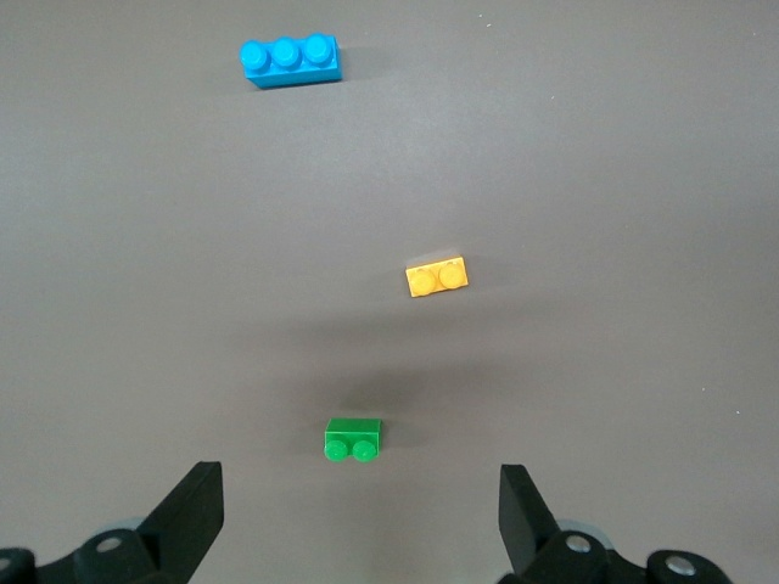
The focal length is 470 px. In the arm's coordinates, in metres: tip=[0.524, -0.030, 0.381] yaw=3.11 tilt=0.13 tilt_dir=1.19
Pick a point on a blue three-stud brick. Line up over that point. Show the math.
Blue three-stud brick: at (287, 61)
Spot straight below the gripper: (399, 281)
Error right in the image ≈ -0.103 m
Error up in the image ≈ 0.227 m
Image right, in the arm's axes = (cos(yaw), sin(yaw)) = (cos(3.11), sin(3.11)) = (-1.000, 0.032)
Image up, in the arm's axes = (-sin(yaw), cos(yaw)) = (-0.032, -1.000)
Move = error right × image right + error up × image up = -0.103 × (-1.000, 0.032) + 0.227 × (-0.032, -1.000) = (0.096, -0.230) m
Goal = tip + move = (0.524, -0.030) + (0.096, -0.230) = (0.620, -0.260) m
Length of the move = √(0.096² + (-0.230)²) = 0.249 m
Lined up to begin with (within 0.02 m)? 0.249 ≥ 0.02, so no
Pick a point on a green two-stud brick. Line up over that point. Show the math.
Green two-stud brick: at (356, 437)
Spot straight below the gripper: (399, 281)
Error right in the image ≈ -0.051 m
Error up in the image ≈ -0.172 m
Image right, in the arm's axes = (cos(yaw), sin(yaw)) = (cos(3.11), sin(3.11)) = (-1.000, 0.032)
Image up, in the arm's axes = (-sin(yaw), cos(yaw)) = (-0.032, -1.000)
Move = error right × image right + error up × image up = -0.051 × (-1.000, 0.032) + (-0.172) × (-0.032, -1.000) = (0.057, 0.170) m
Goal = tip + move = (0.524, -0.030) + (0.057, 0.170) = (0.581, 0.140) m
Length of the move = √(0.057² + 0.170²) = 0.179 m
Lined up to begin with (within 0.02 m)? 0.179 ≥ 0.02, so no
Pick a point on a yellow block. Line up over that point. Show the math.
Yellow block: at (440, 276)
Spot straight below the gripper: (399, 281)
Error right in the image ≈ 0.045 m
Error up in the image ≈ 0.012 m
Image right, in the arm's axes = (cos(yaw), sin(yaw)) = (cos(3.11), sin(3.11)) = (-1.000, 0.032)
Image up, in the arm's axes = (-sin(yaw), cos(yaw)) = (-0.032, -1.000)
Move = error right × image right + error up × image up = 0.045 × (-1.000, 0.032) + 0.012 × (-0.032, -1.000) = (-0.045, -0.011) m
Goal = tip + move = (0.524, -0.030) + (-0.045, -0.011) = (0.479, -0.041) m
Length of the move = √((-0.045)² + (-0.011)²) = 0.046 m
Lined up to begin with (within 0.02 m)? 0.046 ≥ 0.02, so no
